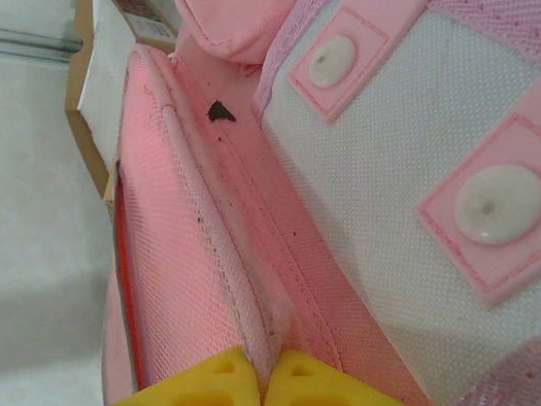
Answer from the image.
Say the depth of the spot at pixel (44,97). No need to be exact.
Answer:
It's 678 mm away.
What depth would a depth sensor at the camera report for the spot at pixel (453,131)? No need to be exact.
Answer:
90 mm.
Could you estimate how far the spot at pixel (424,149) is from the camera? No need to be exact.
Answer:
That's 94 mm.
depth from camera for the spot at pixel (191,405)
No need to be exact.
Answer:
Looks like 70 mm.
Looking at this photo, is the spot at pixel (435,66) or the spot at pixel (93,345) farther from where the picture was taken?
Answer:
It would be the spot at pixel (93,345).
